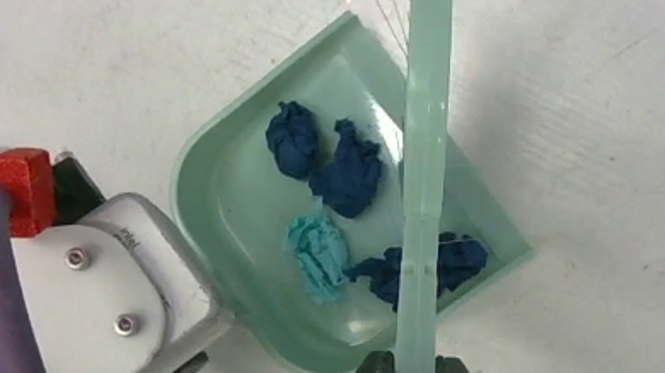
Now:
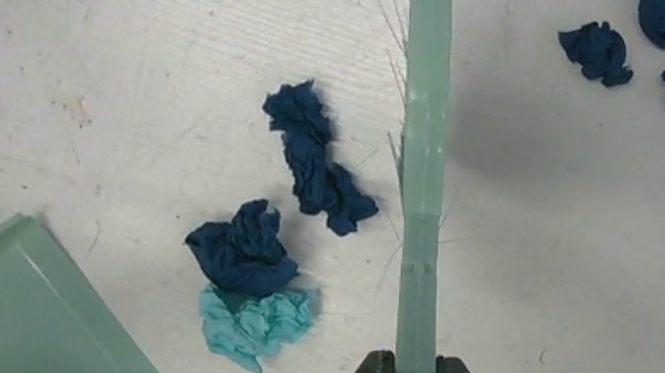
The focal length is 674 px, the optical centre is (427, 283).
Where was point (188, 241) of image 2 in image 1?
hidden
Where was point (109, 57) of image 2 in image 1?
out of view
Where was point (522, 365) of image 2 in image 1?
out of view
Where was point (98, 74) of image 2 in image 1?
out of view
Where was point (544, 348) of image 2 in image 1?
out of view
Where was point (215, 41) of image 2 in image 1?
out of view
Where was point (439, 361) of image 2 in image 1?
on the gripper
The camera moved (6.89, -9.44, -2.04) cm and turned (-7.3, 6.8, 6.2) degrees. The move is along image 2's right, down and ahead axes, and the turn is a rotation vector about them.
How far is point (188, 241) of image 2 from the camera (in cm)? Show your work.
Same point in image 1: hidden, so can't triangulate
Depth ≈ 32.4 cm
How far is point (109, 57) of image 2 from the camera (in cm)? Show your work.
Same point in image 1: out of view, so can't triangulate
Depth ≈ 31.0 cm
